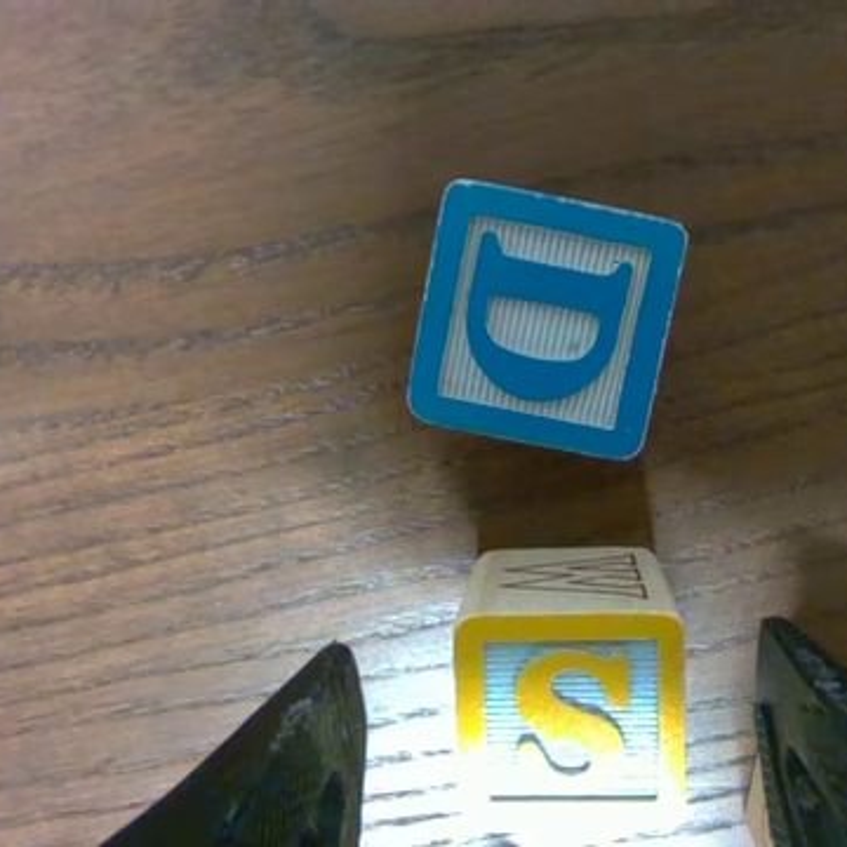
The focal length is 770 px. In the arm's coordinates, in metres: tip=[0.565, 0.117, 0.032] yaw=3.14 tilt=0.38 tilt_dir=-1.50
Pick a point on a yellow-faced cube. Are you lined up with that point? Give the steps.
Yellow-faced cube: at (572, 631)
Where the gripper would land: (535, 688)
Offset right in the picture ≈ 0.004 m
Offset up in the picture ≈ 0.008 m
Picture right, in the arm's axes = (cos(yaw), sin(yaw)) = (cos(3.14), sin(3.14)) = (-1.000, 0.002)
Picture up, in the arm's axes = (-sin(yaw), cos(yaw)) = (-0.002, -1.000)
Move = offset right * picture right + offset up * picture up = 0.004 * (-1.000, 0.002) + 0.008 * (-0.002, -1.000) = (-0.004, -0.008) m
New position = tip + move = (0.565, 0.117) + (-0.004, -0.008) = (0.561, 0.109) m
Length of the move = sqrt((-0.004)^2 + (-0.008)^2) = 0.009 m
Lined up (within 0.02 m)? 0.009 < 0.02, so yes
